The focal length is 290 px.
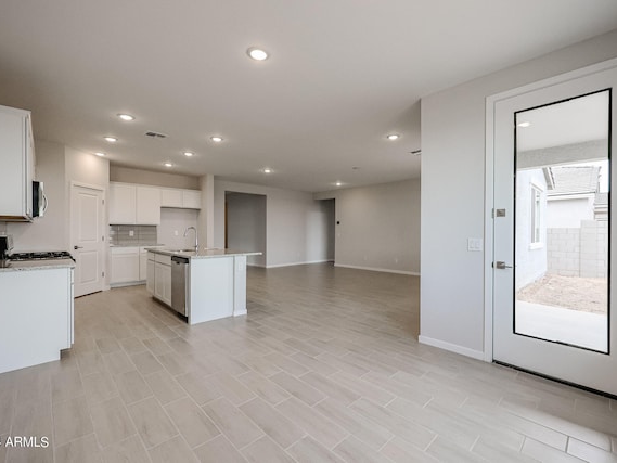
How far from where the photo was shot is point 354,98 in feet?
10.6

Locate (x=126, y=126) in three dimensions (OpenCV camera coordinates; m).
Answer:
(-2.62, -1.51, 4.24)

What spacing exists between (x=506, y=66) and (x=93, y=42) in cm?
352

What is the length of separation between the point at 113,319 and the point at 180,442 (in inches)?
123

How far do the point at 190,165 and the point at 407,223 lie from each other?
6035mm

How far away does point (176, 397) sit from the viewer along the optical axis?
218 cm

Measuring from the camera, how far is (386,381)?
2.38 m

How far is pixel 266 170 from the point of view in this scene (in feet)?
23.7

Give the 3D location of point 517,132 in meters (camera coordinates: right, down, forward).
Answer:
(1.91, -0.90, 2.55)

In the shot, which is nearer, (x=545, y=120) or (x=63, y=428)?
(x=63, y=428)

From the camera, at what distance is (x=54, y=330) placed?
286 centimetres

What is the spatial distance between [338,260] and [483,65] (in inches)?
326

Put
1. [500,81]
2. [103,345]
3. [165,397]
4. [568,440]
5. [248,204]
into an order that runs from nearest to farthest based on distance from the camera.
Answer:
1. [568,440]
2. [165,397]
3. [500,81]
4. [103,345]
5. [248,204]

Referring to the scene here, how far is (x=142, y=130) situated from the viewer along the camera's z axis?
4.41m

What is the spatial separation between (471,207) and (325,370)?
209 cm

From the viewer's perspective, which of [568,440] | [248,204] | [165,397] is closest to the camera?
[568,440]

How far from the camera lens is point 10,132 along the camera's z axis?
267 centimetres

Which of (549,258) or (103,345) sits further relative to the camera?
(103,345)

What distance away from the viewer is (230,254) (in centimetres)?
424

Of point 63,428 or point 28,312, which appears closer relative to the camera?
point 63,428

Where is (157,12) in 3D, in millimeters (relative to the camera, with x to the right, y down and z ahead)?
(-1032, -1504, 2015)

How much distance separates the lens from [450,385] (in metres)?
2.30

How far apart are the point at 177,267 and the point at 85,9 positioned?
2.99 m
